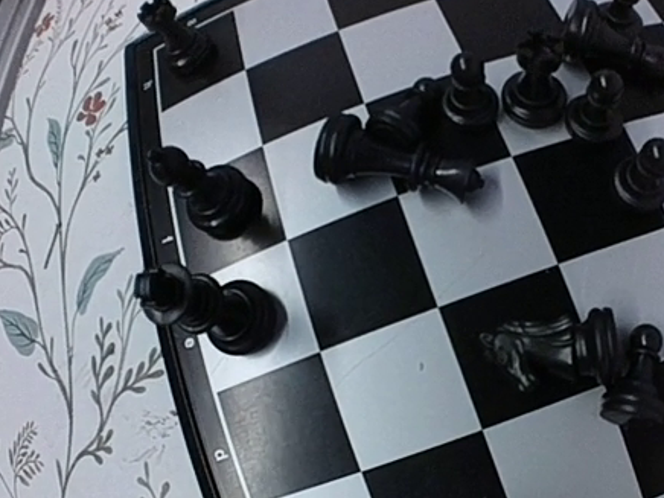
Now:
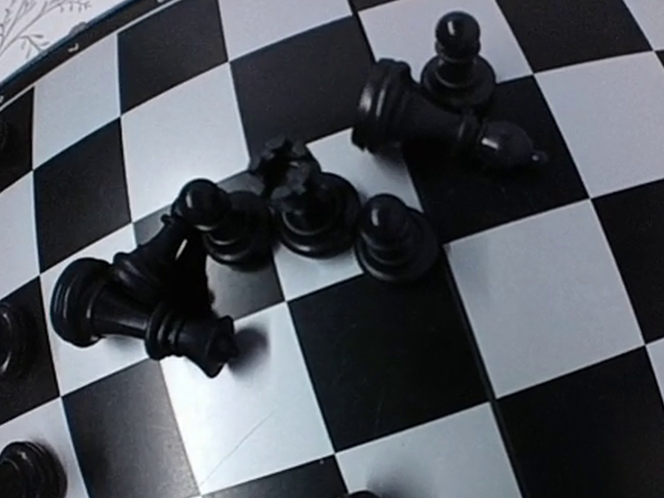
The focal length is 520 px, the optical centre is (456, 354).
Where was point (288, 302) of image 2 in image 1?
[514, 157]
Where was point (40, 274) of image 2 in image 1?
[263, 145]
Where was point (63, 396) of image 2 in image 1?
[290, 240]
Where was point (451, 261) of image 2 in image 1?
[629, 134]
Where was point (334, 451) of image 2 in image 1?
[557, 262]
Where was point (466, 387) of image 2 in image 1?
[649, 217]
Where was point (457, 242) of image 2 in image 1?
[631, 123]
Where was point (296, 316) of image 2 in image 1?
[521, 167]
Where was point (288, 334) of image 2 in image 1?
[515, 180]
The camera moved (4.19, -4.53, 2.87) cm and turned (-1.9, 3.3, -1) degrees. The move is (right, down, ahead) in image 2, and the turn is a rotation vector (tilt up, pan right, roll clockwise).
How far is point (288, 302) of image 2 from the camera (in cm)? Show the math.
In image 1: (514, 157)
Lens distortion: too large to triangulate
Estimated depth ≈ 9.9 cm
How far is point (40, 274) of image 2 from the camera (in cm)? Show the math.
In image 1: (263, 145)
Lens distortion: too large to triangulate
Estimated depth ≈ 10.0 cm
